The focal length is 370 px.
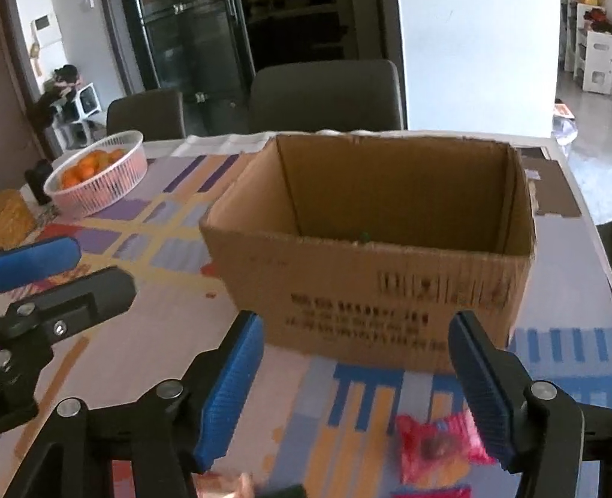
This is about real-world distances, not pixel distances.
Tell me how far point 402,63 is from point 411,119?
9.28 inches

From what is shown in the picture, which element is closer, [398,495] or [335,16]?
[398,495]

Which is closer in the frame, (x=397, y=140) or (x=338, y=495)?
(x=338, y=495)

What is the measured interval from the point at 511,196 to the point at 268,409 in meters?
0.276

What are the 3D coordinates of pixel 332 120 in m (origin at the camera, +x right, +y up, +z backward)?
(0.056, 0.286, -0.788)

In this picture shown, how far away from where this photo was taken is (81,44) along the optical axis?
5.528ft

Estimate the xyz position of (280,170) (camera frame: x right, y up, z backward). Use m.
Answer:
(-0.027, 0.080, -0.375)

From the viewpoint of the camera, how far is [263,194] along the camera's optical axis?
347 mm

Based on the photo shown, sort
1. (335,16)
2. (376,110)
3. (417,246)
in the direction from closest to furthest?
(417,246) → (376,110) → (335,16)

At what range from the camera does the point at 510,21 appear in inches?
37.61

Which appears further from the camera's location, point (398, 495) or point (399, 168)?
point (399, 168)

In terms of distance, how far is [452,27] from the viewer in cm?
105.5

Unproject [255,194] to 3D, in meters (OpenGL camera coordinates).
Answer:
(-0.047, 0.049, -0.335)

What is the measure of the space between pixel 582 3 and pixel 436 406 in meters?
3.836

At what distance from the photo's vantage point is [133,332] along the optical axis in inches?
15.82

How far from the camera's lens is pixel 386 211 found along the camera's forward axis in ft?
1.194

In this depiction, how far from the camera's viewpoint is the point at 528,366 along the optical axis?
0.888 ft

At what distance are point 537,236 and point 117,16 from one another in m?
2.159

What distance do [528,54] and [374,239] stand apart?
45.36 inches

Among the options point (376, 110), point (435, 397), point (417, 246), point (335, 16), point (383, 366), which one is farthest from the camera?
point (335, 16)

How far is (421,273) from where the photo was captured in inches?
8.21

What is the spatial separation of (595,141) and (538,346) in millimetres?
2381

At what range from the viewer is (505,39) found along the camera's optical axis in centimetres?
100.7
